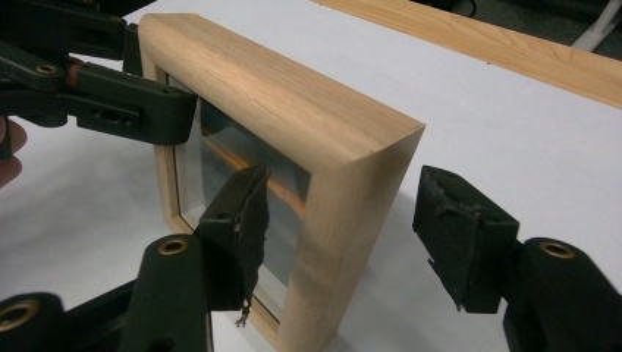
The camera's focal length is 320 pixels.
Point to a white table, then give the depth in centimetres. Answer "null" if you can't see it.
<477, 96>, 25.2 cm
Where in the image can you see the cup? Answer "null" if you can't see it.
null
